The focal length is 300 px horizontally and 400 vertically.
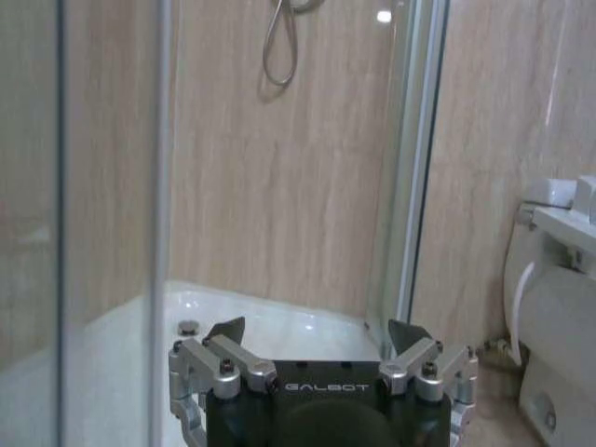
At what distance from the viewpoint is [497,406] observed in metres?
1.035

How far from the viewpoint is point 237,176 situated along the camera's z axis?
1141mm

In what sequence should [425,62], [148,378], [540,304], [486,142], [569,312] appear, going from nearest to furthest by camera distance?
[148,378] → [425,62] → [569,312] → [540,304] → [486,142]

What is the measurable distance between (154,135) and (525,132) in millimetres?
1156

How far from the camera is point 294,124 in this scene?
111.0 centimetres

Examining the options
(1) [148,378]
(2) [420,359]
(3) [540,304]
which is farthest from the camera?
(3) [540,304]

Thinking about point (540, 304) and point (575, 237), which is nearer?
point (575, 237)

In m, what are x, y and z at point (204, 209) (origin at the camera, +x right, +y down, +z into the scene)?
(-0.389, -0.049, 1.160)

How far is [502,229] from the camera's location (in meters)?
1.062

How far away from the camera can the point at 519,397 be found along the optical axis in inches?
41.55

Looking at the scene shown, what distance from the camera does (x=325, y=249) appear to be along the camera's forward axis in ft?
3.686

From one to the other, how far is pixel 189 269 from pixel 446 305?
0.970m

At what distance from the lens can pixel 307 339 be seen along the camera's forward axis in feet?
3.397

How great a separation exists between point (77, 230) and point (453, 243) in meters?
1.080

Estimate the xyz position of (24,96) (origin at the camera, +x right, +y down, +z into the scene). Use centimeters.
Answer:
(-33.3, -11.6, 35.4)

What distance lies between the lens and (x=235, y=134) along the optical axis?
113.3 cm

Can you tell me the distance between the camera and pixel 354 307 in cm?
112.3

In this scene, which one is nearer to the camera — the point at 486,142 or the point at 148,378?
the point at 148,378

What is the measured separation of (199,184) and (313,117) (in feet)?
1.544

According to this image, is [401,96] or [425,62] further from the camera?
[401,96]

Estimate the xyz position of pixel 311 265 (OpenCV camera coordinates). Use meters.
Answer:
(0.021, 0.108, 1.132)

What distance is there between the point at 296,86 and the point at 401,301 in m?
0.697

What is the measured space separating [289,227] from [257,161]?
0.720ft
